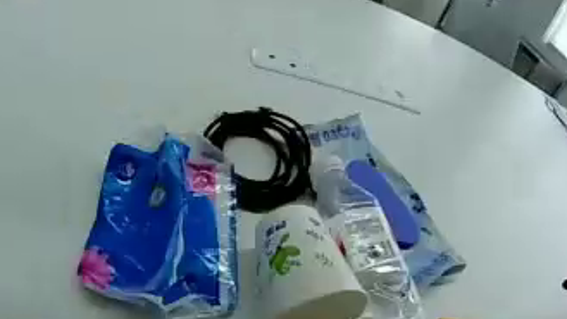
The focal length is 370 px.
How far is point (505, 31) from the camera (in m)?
1.26
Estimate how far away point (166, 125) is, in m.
0.35
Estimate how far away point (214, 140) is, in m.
0.34
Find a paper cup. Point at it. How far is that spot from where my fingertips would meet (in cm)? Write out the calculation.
Where the fingertips would meet: at (238, 310), depth ≈ 12.4 cm
Paper cup: at (309, 292), depth ≈ 20.0 cm
Ahead = object depth - fingertip depth = 20.0 - 12.4 = 7.6 cm
Right of the fingertips ≈ 3.9 cm
Down from the fingertips ≈ 2.0 cm
Total distance = sqrt(ahead^2 + right^2 + down^2) = sqrt(7.6^2 + 3.9^2 + 2.0^2) = 8.8 cm
